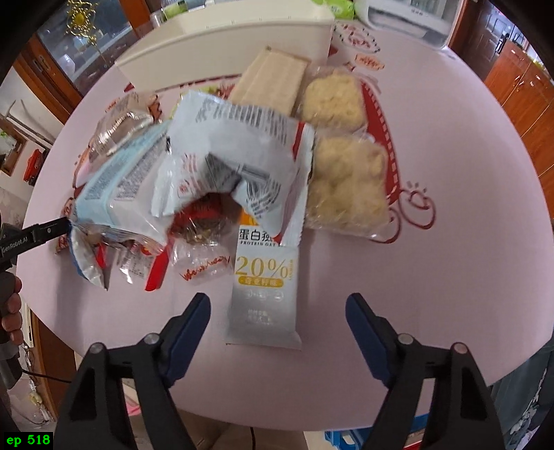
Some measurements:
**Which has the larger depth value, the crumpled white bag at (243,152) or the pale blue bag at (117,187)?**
pale blue bag

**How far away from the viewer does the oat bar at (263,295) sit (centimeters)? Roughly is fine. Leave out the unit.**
13

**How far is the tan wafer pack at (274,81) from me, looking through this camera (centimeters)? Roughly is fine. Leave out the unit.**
17

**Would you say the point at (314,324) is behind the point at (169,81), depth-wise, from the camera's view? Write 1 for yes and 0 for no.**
0

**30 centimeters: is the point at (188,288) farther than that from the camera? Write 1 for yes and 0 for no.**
0

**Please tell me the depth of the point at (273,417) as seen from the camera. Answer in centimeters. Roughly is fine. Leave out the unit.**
11

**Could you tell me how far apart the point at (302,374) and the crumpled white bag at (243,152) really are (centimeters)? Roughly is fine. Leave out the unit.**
15

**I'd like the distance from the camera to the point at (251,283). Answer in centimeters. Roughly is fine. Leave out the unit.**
13

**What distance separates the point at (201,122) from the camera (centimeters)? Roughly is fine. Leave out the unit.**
10

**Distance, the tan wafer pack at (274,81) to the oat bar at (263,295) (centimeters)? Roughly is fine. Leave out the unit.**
18

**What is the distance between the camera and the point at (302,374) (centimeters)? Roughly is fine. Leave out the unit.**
13

